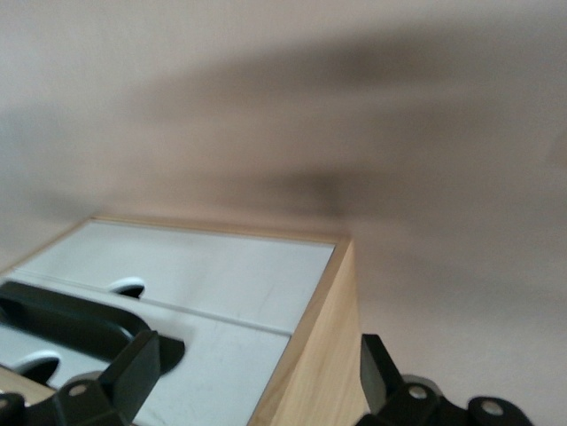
| distance camera to the point at [356, 148] | 0.258 metres |
| distance from camera to the point at [213, 386] | 0.196 metres |
| camera-to-point at [280, 376] distance | 0.192 metres |
| range to the point at [30, 85] | 0.360 metres |
| the point at [94, 412] z distance from camera | 0.093 metres |
| the point at [308, 245] distance from lens | 0.300 metres |
| camera depth of the point at [97, 60] | 0.309 metres |
